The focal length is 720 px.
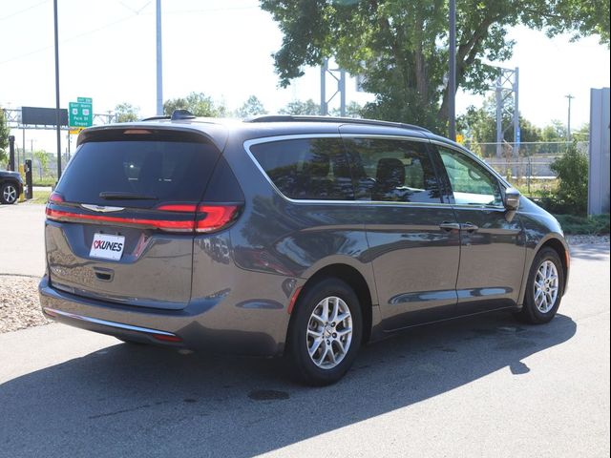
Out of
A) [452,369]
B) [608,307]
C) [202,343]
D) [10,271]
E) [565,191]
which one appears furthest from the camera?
[565,191]

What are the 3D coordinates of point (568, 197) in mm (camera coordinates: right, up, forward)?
(6917, 816, 18844)

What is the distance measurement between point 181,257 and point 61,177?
144cm

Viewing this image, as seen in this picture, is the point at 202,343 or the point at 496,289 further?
the point at 496,289

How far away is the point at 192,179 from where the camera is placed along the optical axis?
4.47m

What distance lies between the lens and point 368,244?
16.6ft

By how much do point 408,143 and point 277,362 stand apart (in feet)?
6.66

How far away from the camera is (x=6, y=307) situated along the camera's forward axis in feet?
23.2

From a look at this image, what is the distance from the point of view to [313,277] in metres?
4.77

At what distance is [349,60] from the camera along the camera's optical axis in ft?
95.1

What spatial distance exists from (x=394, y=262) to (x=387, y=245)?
16 centimetres

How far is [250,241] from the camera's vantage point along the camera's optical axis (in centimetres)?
440

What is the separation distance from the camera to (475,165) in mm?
6340

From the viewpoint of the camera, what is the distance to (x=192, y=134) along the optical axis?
15.2ft

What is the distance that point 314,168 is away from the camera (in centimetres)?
497

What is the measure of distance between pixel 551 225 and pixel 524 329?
40.1 inches

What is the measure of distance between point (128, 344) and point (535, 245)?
370 centimetres

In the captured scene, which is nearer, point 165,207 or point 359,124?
point 165,207

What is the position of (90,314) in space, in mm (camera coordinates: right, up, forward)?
(-1408, -559, 4688)

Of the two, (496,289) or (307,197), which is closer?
(307,197)

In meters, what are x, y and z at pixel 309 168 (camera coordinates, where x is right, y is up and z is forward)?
(0.03, 0.42, 4.95)

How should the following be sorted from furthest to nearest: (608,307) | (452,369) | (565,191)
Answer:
(565,191)
(452,369)
(608,307)

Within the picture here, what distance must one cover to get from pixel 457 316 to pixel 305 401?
1829mm
